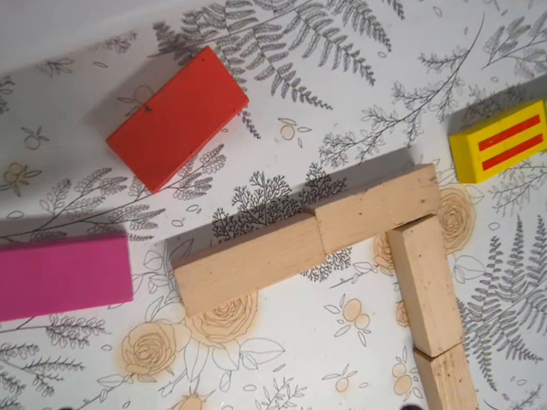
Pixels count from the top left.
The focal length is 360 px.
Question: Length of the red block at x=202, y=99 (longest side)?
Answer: 2.3 in

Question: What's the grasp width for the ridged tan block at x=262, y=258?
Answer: 1.0 in

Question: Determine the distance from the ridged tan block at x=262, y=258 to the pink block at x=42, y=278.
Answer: 3.8 in

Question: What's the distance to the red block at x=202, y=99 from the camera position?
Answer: 6.2 in

